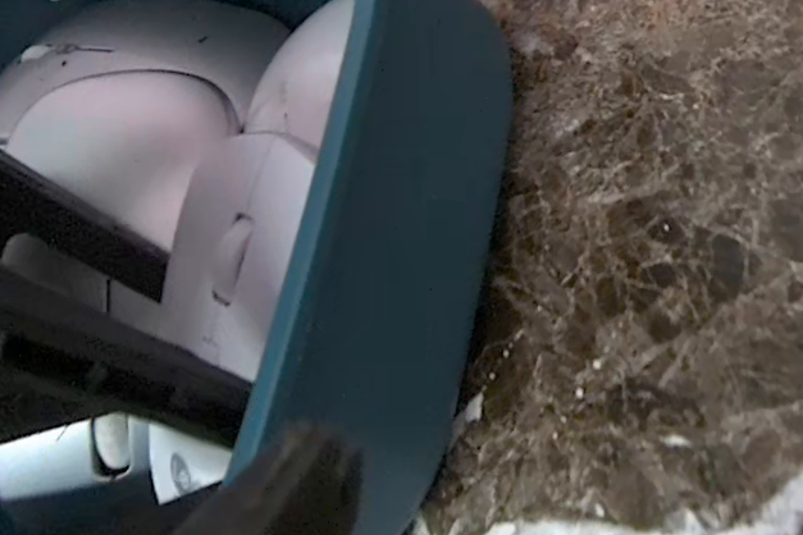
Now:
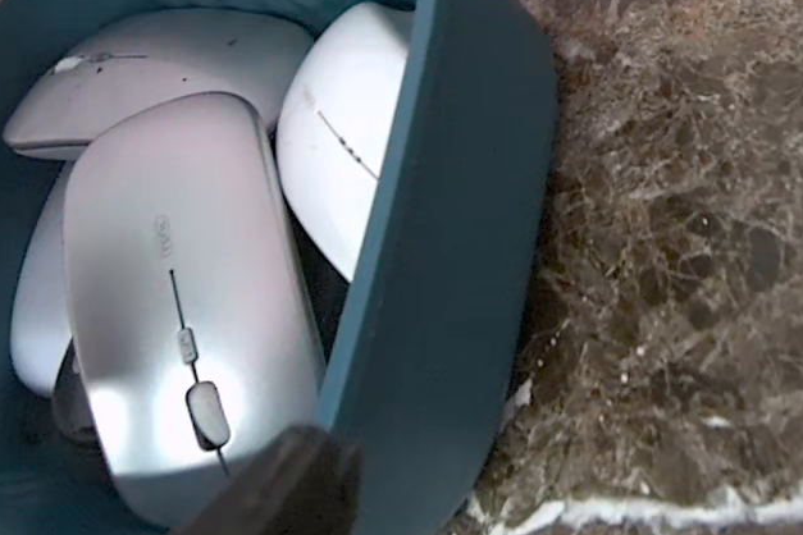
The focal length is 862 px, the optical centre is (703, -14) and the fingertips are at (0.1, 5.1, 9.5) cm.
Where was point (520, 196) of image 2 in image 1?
[473, 198]
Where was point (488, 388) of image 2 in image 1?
[437, 402]
